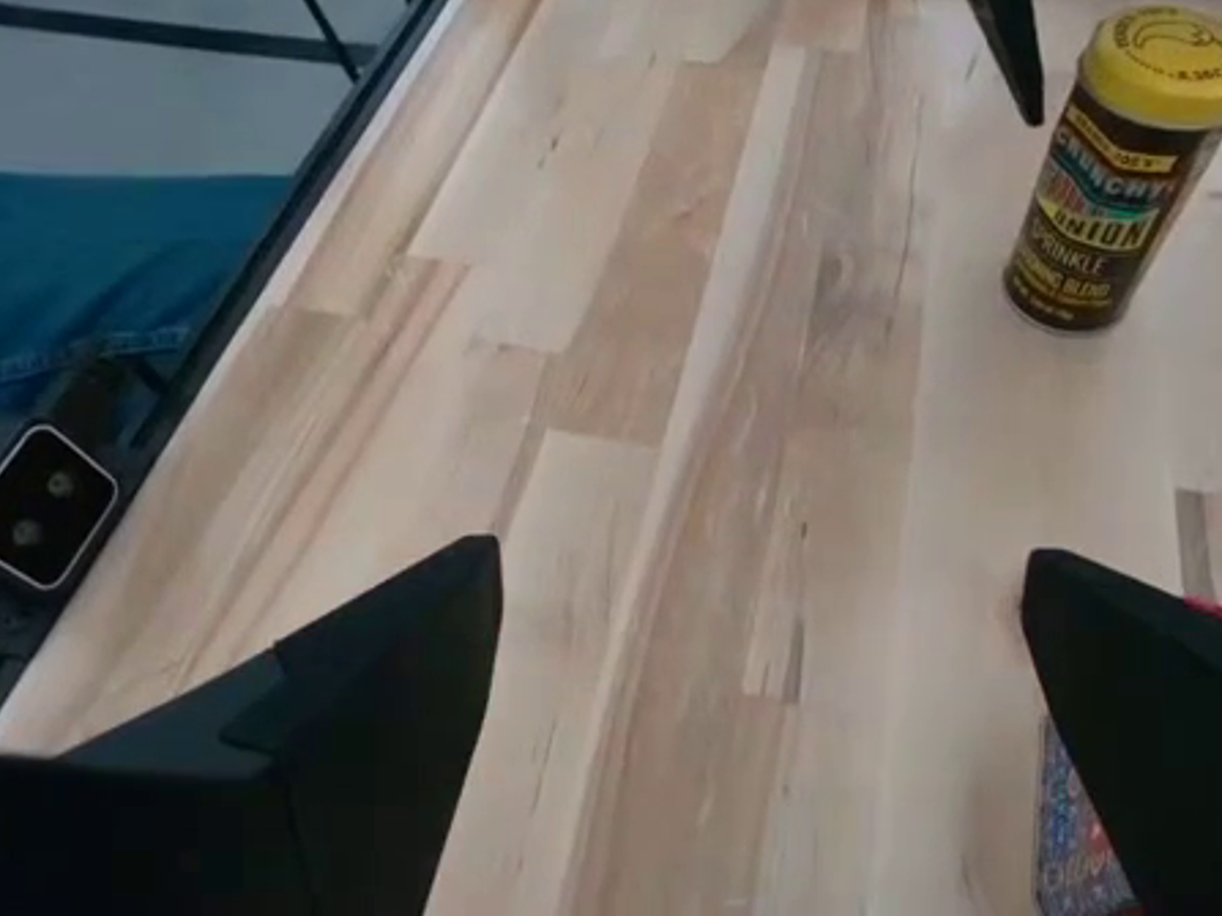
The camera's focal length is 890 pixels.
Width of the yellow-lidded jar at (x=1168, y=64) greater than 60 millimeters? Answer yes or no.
no
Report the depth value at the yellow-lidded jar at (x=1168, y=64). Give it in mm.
259
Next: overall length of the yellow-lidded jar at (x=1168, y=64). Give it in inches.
4.5
